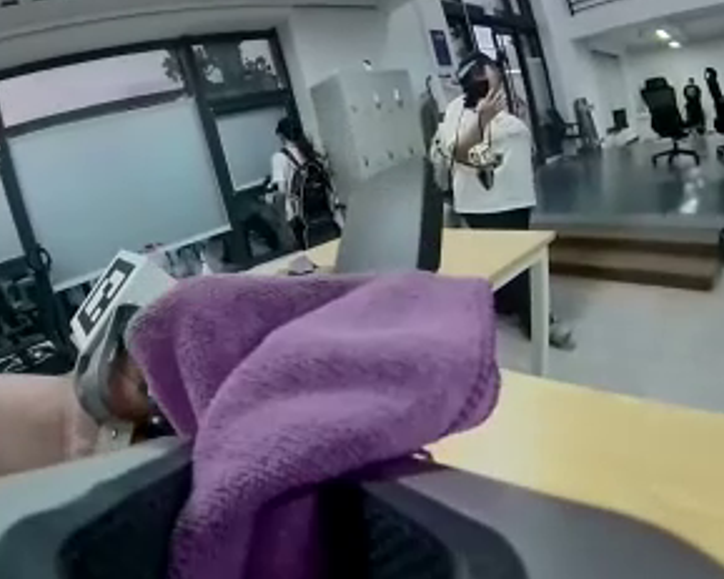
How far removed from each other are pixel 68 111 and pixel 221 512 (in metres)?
3.272

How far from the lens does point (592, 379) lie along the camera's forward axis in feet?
5.628

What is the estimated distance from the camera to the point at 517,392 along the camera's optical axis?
61.1cm

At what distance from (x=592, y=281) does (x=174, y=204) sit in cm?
320.2

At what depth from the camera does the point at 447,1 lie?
4510mm

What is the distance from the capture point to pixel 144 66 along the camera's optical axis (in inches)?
95.61

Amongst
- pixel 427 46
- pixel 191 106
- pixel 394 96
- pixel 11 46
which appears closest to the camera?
pixel 11 46

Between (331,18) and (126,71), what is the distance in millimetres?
2023

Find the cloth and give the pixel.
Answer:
(286, 427)

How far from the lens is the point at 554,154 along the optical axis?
6.463m

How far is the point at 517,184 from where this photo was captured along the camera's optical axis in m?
1.949

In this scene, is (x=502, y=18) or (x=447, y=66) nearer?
(x=447, y=66)

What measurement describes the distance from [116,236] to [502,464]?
2.983m

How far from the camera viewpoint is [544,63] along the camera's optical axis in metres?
6.258

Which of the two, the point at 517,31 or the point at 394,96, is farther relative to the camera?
the point at 517,31

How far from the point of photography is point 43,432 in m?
0.176

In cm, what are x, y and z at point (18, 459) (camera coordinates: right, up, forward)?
(-21.0, -11.7, 16.9)

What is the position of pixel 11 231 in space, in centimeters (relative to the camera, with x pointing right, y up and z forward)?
(-253.4, 39.6, 199.9)
